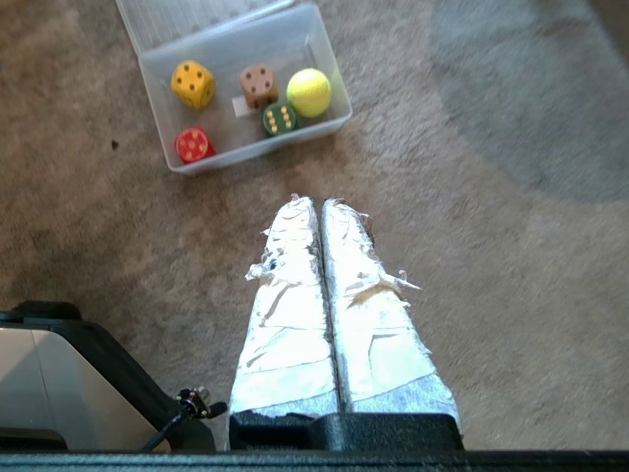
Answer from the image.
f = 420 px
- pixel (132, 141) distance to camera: 643mm.
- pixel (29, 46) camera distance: 647mm.
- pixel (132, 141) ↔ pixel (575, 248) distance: 715mm.
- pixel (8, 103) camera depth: 636mm.
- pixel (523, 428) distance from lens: 656mm.
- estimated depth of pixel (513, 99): 696mm.
